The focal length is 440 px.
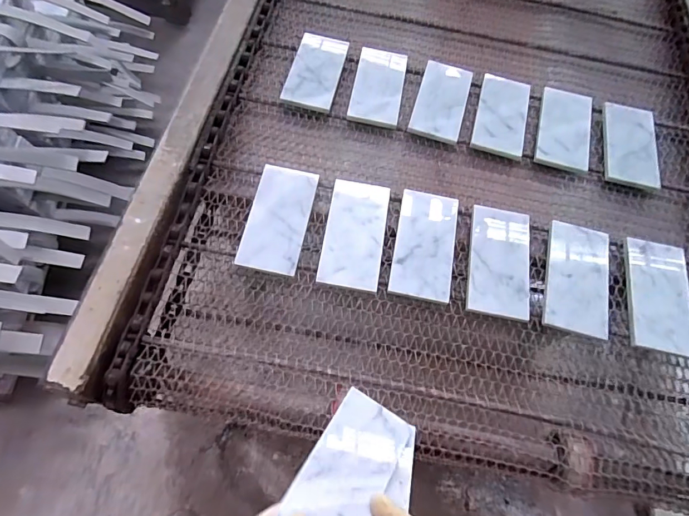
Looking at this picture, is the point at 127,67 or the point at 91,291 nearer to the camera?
the point at 91,291

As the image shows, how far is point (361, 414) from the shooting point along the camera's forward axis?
456mm

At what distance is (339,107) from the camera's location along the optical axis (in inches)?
27.39

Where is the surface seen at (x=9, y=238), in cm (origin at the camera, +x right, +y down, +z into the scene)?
(-69.6, -4.1, 90.5)

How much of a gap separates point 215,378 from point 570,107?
68.9 centimetres

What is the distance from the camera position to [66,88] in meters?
1.120

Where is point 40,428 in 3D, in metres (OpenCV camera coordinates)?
(-0.807, 0.453, 1.155)

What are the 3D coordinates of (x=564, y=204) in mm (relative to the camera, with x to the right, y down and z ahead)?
(327, -79, 646)

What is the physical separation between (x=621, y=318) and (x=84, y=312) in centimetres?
67.2

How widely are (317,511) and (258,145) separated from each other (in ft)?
1.590

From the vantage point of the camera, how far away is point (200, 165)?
61.8cm

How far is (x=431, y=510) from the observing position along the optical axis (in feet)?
3.595

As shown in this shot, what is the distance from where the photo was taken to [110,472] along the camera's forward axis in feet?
3.663

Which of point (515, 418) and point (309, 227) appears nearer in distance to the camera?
point (515, 418)

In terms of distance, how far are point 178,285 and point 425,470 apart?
0.868 metres

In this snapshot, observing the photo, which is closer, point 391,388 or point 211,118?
point 391,388

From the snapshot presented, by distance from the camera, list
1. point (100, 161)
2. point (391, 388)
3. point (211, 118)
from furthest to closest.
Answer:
point (100, 161), point (211, 118), point (391, 388)

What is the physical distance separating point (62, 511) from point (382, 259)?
1.093 meters

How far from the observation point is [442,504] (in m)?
1.119

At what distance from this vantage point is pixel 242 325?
1.725 ft

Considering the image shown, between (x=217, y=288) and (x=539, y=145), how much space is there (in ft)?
1.741

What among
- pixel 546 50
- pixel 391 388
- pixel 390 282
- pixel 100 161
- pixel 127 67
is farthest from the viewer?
pixel 127 67

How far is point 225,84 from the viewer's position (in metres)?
0.687
